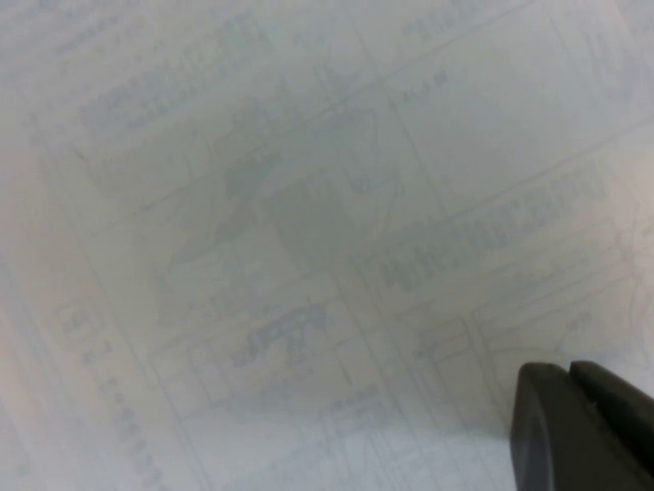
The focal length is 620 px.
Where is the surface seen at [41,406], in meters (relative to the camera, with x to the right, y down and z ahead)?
(-0.068, 0.037, 0.150)

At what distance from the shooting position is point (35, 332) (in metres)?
0.151

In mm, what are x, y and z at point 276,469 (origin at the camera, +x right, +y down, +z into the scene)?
(-11, 51, 147)

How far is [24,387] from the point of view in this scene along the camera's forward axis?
5.92 inches

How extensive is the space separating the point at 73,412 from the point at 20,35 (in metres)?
0.094

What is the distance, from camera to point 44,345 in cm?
15.1

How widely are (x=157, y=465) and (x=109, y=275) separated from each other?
1.86 inches

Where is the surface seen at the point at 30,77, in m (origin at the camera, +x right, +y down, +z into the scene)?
(-0.073, -0.044, 0.155)

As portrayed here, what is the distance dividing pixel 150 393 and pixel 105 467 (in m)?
0.021

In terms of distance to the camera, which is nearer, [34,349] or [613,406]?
[613,406]

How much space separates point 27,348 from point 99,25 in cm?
8.1

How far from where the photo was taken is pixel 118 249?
15.2 cm

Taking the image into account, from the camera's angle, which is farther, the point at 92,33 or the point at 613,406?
the point at 92,33

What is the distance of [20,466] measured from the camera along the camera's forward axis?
5.87 inches

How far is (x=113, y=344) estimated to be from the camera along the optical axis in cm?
15.0

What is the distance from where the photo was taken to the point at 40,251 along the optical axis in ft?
0.502

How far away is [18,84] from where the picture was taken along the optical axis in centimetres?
15.5

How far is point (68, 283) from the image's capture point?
152 mm

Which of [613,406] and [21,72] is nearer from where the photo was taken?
[613,406]

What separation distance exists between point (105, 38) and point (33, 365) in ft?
0.270
